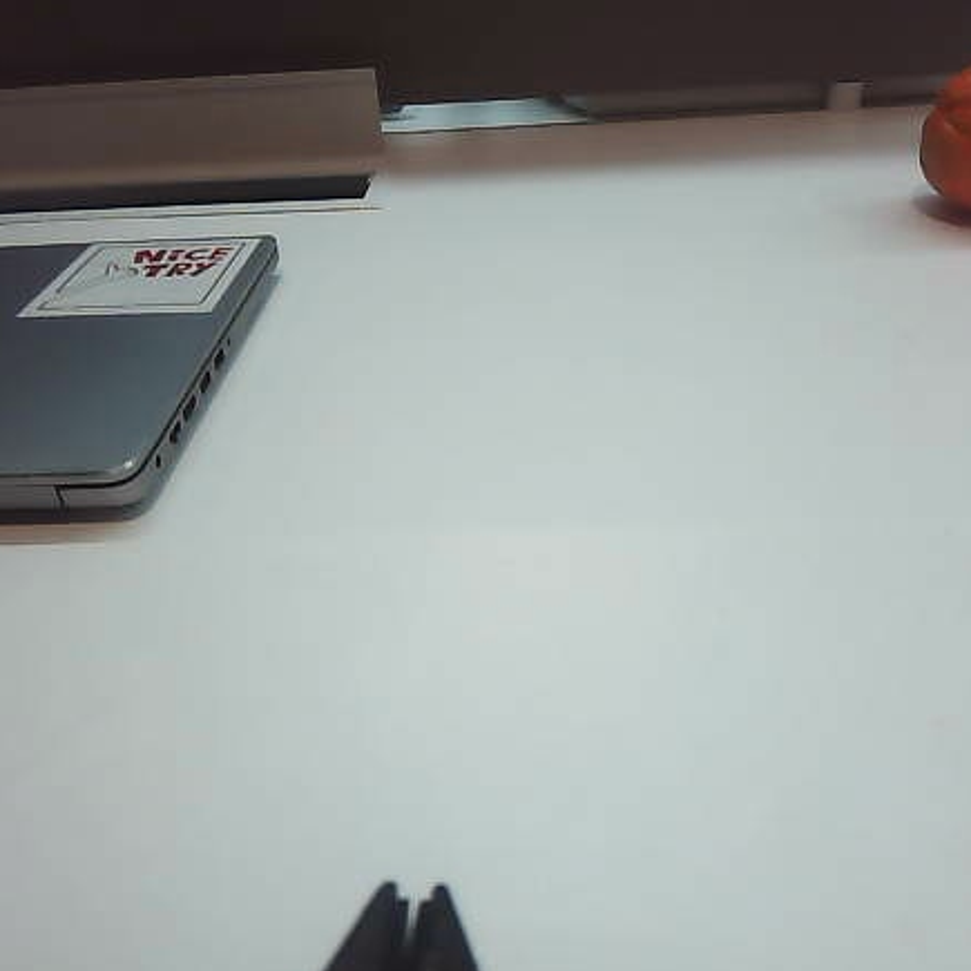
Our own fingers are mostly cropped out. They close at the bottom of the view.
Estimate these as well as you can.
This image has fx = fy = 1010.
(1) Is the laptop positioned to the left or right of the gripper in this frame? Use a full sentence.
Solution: The laptop is positioned to the gripper's left.
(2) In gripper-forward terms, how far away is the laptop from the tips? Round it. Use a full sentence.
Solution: Projected onto the approach axis, the distance from the fingertips to the laptop comes to 31 centimetres.
